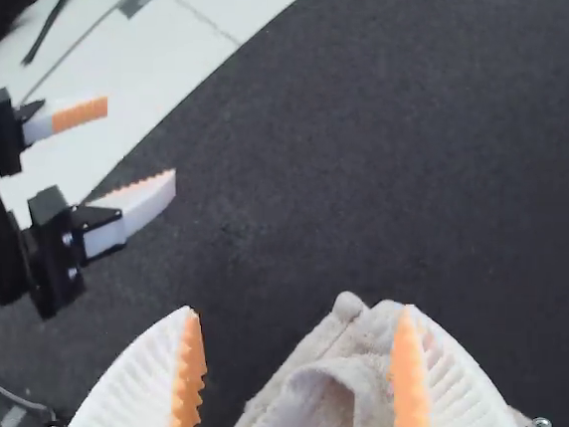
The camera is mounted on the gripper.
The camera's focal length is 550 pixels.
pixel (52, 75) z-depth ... 49.9 centimetres
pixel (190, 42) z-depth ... 43.3 centimetres
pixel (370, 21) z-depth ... 38.6 centimetres
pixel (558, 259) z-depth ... 26.1 centimetres
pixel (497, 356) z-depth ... 25.5 centimetres
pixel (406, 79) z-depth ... 35.2 centimetres
